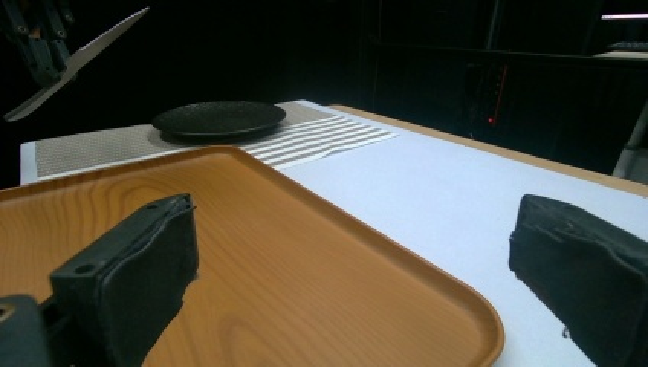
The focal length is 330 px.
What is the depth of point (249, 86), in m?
0.850
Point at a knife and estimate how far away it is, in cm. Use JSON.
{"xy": [77, 58], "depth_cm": 31.9}
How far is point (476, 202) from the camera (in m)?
0.335
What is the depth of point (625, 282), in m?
0.058
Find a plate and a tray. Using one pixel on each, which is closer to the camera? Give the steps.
Plate: at (217, 118), depth ~ 57.0 cm
Tray: at (289, 253), depth ~ 24.9 cm
Depths: 24.9 < 57.0
Answer: tray
